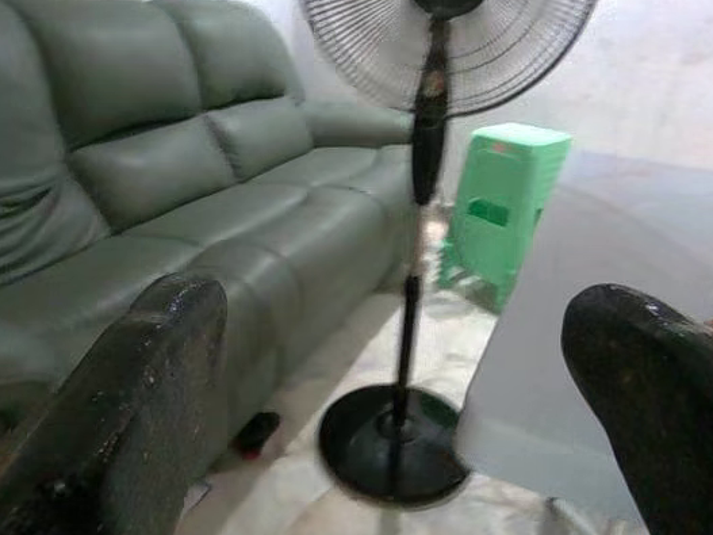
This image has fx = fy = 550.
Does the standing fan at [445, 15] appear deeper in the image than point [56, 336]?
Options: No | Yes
No
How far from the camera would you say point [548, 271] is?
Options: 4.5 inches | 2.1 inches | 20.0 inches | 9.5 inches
20.0 inches
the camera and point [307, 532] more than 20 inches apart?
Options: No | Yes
Yes
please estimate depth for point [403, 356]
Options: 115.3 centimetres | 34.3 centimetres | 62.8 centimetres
115.3 centimetres
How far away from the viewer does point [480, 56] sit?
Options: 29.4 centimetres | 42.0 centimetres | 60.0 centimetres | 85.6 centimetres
85.6 centimetres
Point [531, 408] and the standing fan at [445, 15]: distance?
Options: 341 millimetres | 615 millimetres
615 millimetres
